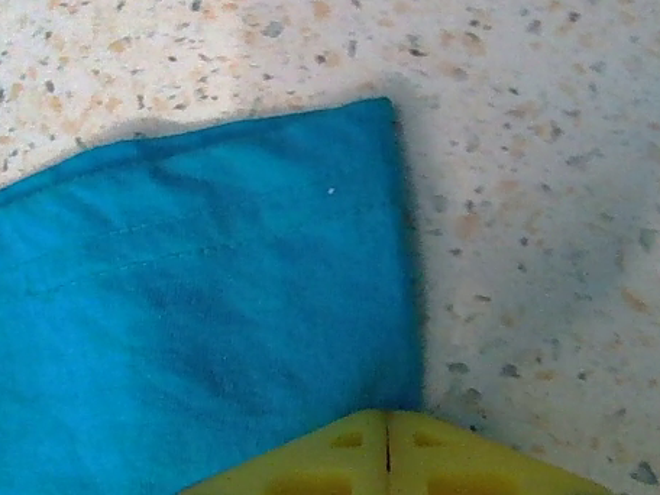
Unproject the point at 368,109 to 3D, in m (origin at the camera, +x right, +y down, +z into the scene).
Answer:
(0.007, -0.024, 0.096)

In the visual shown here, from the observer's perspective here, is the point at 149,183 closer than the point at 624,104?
No

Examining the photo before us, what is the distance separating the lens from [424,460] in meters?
0.07

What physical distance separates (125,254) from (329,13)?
6.0cm

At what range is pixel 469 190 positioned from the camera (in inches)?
3.63

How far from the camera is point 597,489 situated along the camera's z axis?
6.3 cm

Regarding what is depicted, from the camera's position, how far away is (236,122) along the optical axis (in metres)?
0.11

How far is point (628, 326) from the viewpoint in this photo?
8.4 centimetres

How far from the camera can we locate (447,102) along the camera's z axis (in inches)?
3.68

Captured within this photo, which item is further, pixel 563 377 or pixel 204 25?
pixel 204 25

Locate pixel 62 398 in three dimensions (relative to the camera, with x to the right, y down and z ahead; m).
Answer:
(-0.053, 0.030, 0.119)

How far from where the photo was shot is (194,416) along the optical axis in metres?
0.11

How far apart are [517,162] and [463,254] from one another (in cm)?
1.7

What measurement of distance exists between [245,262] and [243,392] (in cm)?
2.3

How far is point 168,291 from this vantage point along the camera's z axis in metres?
0.11

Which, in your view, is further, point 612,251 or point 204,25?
point 204,25

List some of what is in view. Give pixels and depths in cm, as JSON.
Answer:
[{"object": "flat sleeve", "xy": [175, 311], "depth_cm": 10.9}]
